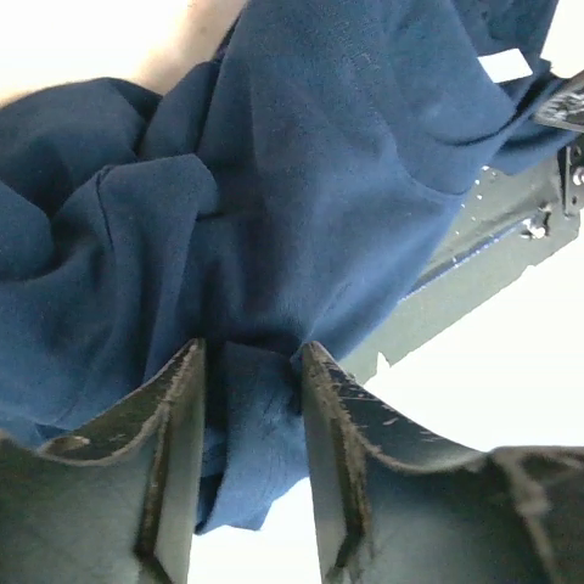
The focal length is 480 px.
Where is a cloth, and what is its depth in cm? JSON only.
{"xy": [258, 209], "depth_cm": 16.5}
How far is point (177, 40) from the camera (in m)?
0.216
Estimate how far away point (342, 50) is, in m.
0.165
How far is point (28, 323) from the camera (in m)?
0.151
